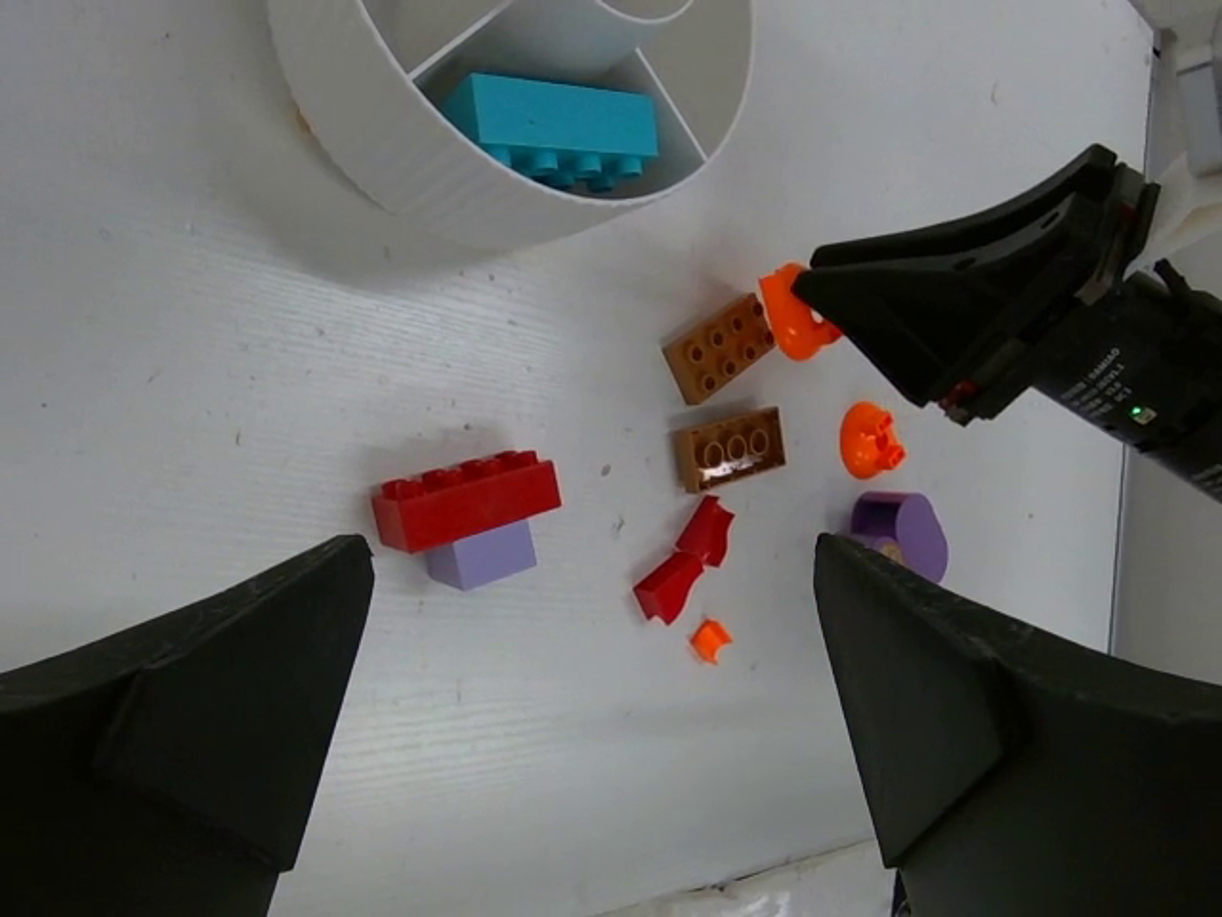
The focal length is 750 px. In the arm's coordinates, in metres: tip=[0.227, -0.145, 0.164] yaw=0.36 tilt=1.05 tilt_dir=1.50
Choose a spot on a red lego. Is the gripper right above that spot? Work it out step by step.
Red lego: pixel (440, 507)
Going straight down, the gripper lands at: (356, 521)
Gap right in the picture: about 0.020 m
Gap up in the picture: about 0.005 m
Picture right, in the arm's axes = (cos(yaw), sin(yaw)) = (cos(0.36), sin(0.36)) = (0.936, 0.352)
Picture up, in the arm's axes = (-sin(yaw), cos(yaw)) = (-0.352, 0.936)
Move = gap right * picture right + gap up * picture up = 0.020 * (0.936, 0.352) + 0.005 * (-0.352, 0.936) = (0.017, 0.012) m
New position = tip + move = (0.227, -0.145) + (0.017, 0.012) = (0.244, -0.133) m
Distance to move = sqrt(0.017^2 + 0.012^2) = 0.021 m
Lined up (within 0.02 m)? 0.021 >= 0.02, so no
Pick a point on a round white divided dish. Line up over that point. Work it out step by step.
Round white divided dish: pixel (371, 67)
Going straight down, the gripper lands at: (356, 521)
Gap right in the picture: about -0.022 m, after correcting for the viewing angle (in raw pixels, the point is right of the landing spot)
Gap up in the picture: about 0.123 m
Picture right, in the arm's axes = (cos(yaw), sin(yaw)) = (cos(0.36), sin(0.36)) = (0.936, 0.352)
Picture up, in the arm's axes = (-sin(yaw), cos(yaw)) = (-0.352, 0.936)
Move = gap right * picture right + gap up * picture up = -0.022 * (0.936, 0.352) + 0.123 * (-0.352, 0.936) = (-0.064, 0.107) m
New position = tip + move = (0.227, -0.145) + (-0.064, 0.107) = (0.163, -0.038) m
Distance to move = sqrt((-0.064)^2 + 0.107^2) = 0.125 m
Lined up before the move (within 0.02 m)? 0.125 >= 0.02, so no
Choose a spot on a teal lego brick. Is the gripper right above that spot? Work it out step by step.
Teal lego brick: pixel (562, 134)
Going straight down, the gripper lands at: (356, 521)
Gap right in the picture: about 0.033 m
Gap up in the picture: about 0.117 m
Picture right, in the arm's axes = (cos(yaw), sin(yaw)) = (cos(0.36), sin(0.36)) = (0.936, 0.352)
Picture up, in the arm's axes = (-sin(yaw), cos(yaw)) = (-0.352, 0.936)
Move = gap right * picture right + gap up * picture up = 0.033 * (0.936, 0.352) + 0.117 * (-0.352, 0.936) = (-0.010, 0.121) m
New position = tip + move = (0.227, -0.145) + (-0.010, 0.121) = (0.217, -0.024) m
Distance to move = sqrt((-0.010)^2 + 0.121^2) = 0.121 m
Lined up (within 0.02 m)? 0.121 >= 0.02, so no
